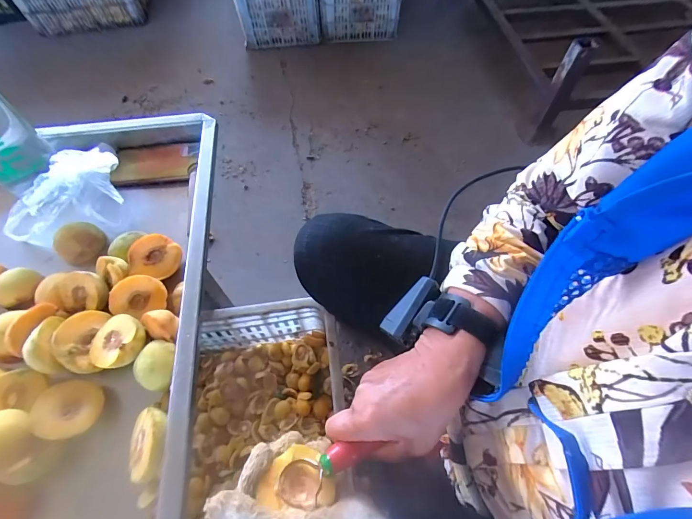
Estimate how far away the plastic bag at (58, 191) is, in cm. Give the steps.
Edges: (4, 224), (128, 224)
True size ~ 18.8 cm
Apparent size = 128 - 4 = 124 px
Focal length ~ 340 px
Depth = focal length * true size / apparent size = 340 * 18.8 / 124 = 51.5 cm
